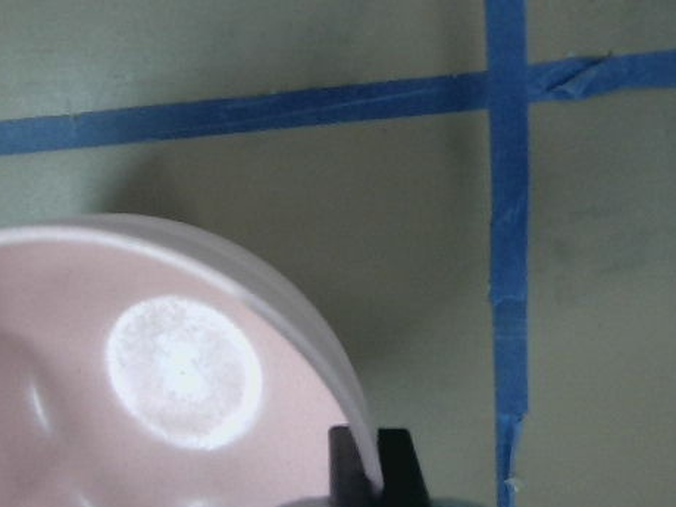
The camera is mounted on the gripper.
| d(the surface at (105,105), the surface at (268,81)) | 5 centimeters |
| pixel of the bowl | (52,415) |
